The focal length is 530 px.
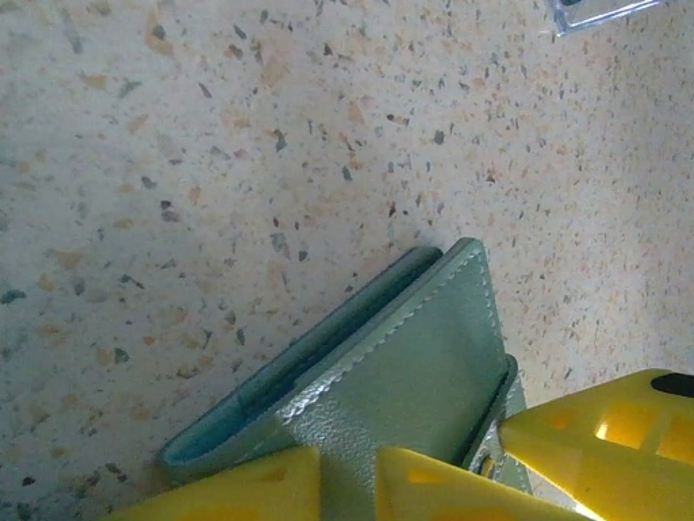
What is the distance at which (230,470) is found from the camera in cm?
7.9

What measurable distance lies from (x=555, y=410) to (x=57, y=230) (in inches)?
4.43

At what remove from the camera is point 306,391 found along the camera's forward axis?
0.089 meters

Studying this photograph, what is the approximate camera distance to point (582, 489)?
4.87 inches

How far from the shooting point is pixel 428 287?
4.32 inches

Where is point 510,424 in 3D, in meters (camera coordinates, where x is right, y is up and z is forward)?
(0.040, -0.040, 0.128)

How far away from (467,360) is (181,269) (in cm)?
7.0

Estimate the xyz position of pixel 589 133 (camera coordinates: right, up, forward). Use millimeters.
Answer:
(82, 43, 179)

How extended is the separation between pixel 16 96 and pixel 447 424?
0.329ft

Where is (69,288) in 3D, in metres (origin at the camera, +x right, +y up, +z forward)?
(-0.038, -0.004, 0.072)

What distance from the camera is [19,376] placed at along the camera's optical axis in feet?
0.224

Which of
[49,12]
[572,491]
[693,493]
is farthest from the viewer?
[572,491]

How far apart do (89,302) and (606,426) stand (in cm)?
11.4

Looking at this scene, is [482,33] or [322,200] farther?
[482,33]

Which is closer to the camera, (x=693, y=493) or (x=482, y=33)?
(x=693, y=493)

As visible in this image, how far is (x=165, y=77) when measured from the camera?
3.09 inches

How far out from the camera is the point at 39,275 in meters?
0.069

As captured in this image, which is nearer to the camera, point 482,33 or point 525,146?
point 482,33

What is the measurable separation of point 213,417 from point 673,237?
9.84 inches

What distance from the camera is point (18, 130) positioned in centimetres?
6.6

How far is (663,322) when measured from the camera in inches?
10.30

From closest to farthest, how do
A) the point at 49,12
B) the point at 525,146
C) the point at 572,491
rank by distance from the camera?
1. the point at 49,12
2. the point at 572,491
3. the point at 525,146

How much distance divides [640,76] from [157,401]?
21.1 cm
